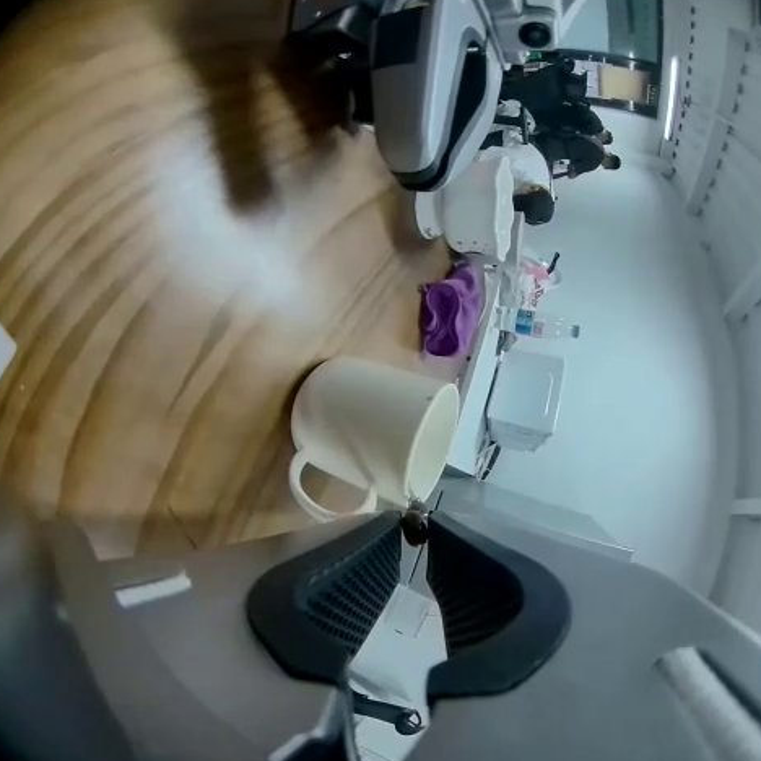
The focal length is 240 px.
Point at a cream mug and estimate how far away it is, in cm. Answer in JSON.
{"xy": [374, 452], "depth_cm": 12.0}
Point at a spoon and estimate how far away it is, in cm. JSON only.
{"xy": [413, 522], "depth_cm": 10.5}
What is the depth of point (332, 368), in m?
0.149
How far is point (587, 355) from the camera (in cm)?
144.7
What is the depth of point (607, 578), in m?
0.651
